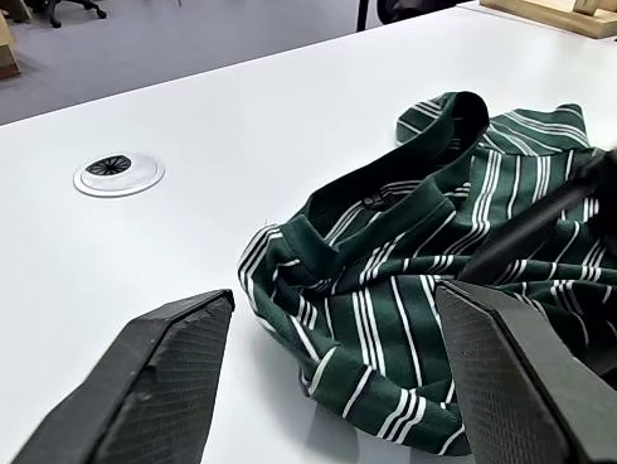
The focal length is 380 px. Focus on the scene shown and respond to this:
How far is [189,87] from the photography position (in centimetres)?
44.8

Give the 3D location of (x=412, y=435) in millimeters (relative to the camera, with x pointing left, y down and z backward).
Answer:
(-44, 86, -152)

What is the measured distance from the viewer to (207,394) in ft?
0.267

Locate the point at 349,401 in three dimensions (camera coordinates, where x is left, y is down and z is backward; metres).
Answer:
(-0.017, 0.072, -0.153)

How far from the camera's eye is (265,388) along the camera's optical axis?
0.589 feet

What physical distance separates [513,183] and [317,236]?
0.176m

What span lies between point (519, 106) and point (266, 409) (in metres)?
0.430

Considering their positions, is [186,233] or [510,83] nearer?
[186,233]

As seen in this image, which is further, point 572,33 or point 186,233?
point 572,33

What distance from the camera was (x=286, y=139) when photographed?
37.7cm

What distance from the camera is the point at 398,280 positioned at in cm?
20.9

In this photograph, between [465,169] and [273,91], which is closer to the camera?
[465,169]

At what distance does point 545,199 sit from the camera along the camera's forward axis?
0.199 metres

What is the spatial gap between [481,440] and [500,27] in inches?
31.23

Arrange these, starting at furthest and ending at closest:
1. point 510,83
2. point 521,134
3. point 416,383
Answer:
1. point 510,83
2. point 521,134
3. point 416,383

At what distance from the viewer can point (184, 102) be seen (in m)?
0.422

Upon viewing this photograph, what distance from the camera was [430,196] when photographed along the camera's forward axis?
226mm

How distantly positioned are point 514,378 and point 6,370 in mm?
228

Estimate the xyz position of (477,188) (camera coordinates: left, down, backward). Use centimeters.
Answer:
(-12.4, -3.1, -28.6)

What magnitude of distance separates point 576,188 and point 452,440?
0.448 feet

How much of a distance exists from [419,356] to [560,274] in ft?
0.297

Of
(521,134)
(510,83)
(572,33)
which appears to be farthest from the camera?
(572,33)

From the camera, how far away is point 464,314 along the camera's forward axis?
8.2 cm
